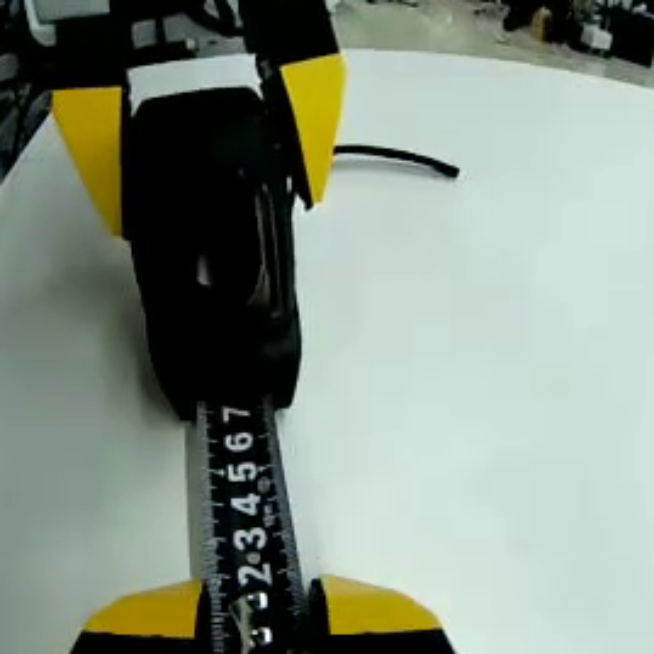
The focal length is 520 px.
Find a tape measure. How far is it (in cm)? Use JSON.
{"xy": [254, 584], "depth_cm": 11.5}
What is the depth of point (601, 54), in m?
3.12
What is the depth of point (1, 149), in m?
1.14
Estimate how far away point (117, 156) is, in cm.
13.9
